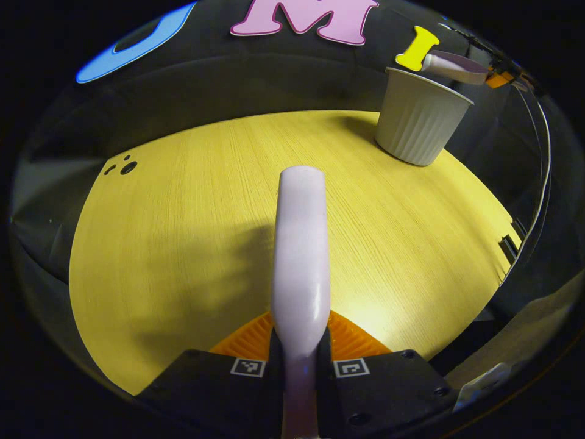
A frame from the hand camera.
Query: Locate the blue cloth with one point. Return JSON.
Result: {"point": null}
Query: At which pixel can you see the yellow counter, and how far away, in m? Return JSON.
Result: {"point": [182, 244], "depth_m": 0.23}
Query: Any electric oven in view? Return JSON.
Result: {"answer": false}
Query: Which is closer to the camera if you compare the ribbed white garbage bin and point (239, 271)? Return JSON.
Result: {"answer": "point (239, 271)"}
